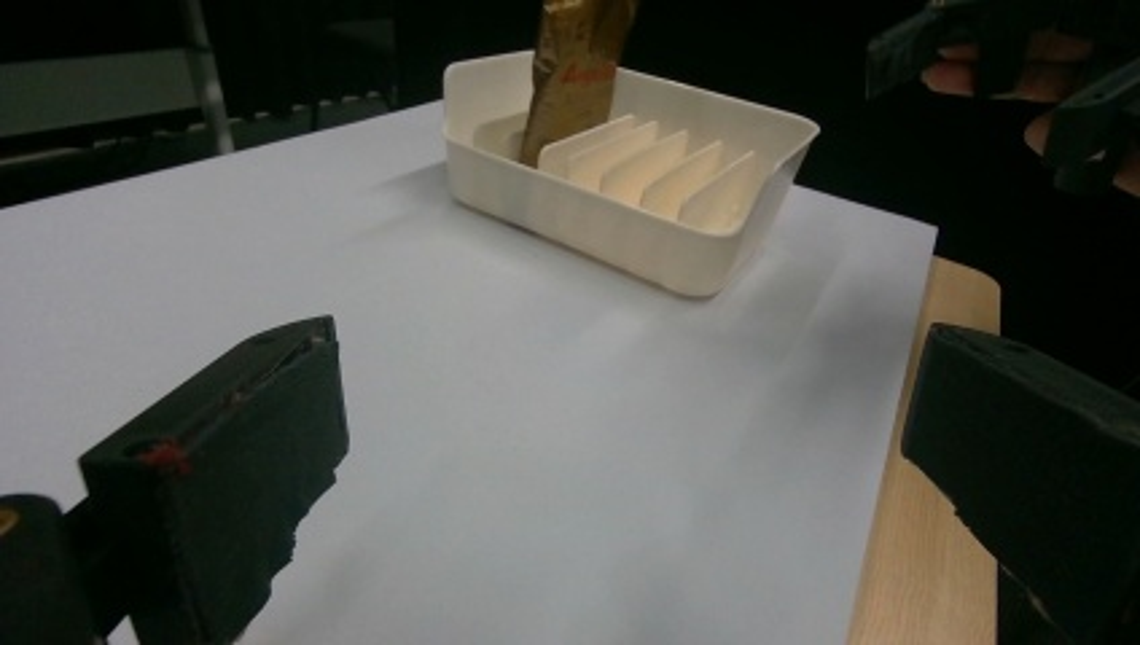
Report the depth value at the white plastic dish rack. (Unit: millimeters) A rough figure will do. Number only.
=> 378
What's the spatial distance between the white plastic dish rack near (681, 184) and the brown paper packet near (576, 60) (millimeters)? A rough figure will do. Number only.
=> 106
